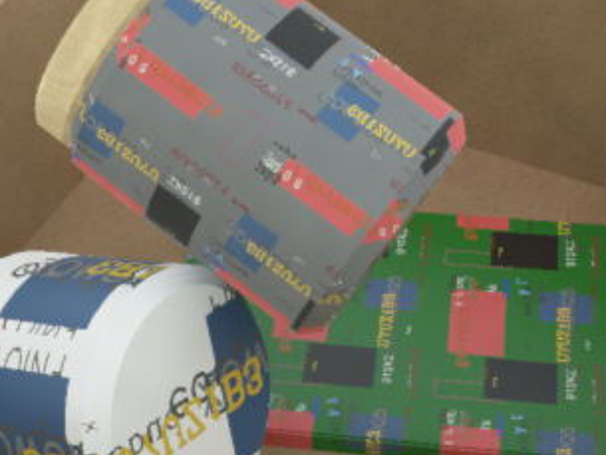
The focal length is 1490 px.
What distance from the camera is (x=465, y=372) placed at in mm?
565

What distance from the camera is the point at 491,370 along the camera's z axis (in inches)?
22.25

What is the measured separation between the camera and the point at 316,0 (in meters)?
0.650

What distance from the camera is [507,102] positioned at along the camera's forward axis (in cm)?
63.9

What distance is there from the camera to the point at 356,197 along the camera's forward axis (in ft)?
1.437

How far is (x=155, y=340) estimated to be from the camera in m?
0.458

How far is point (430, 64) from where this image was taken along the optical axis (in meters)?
0.645
